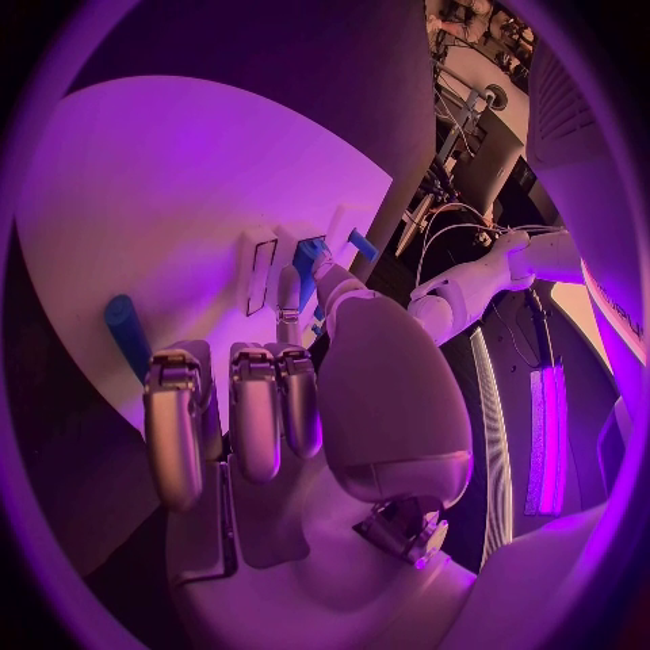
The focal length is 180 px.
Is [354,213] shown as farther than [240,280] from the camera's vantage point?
Yes

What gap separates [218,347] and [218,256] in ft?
0.240

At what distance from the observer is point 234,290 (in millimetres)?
125

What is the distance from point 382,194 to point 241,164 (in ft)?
0.850

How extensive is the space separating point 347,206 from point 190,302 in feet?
0.578

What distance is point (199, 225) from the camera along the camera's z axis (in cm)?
7.5

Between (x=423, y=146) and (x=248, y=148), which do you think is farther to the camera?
(x=423, y=146)

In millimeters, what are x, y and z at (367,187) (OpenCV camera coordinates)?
(61, -141, 206)

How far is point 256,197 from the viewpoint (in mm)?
95

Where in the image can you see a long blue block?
(123, 333)

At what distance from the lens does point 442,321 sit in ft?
0.943

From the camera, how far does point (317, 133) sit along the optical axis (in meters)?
0.098

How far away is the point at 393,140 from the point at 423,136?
170mm

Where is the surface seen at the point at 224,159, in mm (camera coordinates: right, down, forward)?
(-45, -62, 65)

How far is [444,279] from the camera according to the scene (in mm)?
309

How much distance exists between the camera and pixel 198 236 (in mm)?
78

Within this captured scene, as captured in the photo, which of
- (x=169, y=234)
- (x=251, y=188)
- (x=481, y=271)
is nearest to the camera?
(x=169, y=234)

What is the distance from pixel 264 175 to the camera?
0.089 meters
